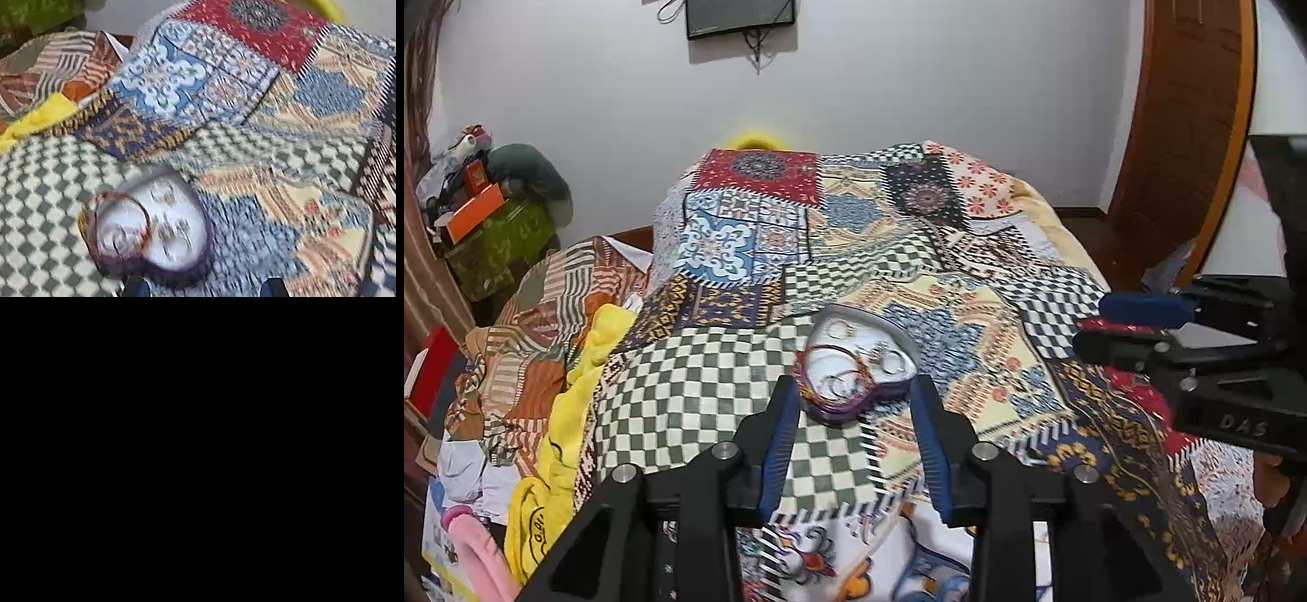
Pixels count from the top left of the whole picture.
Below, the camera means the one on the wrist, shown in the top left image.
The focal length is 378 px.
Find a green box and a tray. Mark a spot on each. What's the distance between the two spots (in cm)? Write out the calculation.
Green box: pixel (17, 8), depth ≈ 129.4 cm
Tray: pixel (190, 274), depth ≈ 28.8 cm
Offset across the image ≈ 112.7 cm
Depth offset = 129.4 − 28.8 = 100.6 cm
Straight-line distance = √(offset across the image² + depth offset²) = √(112.7² + 100.6²) = 151.1 cm
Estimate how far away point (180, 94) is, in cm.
53.5
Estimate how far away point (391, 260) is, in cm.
28.3
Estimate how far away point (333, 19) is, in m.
1.216
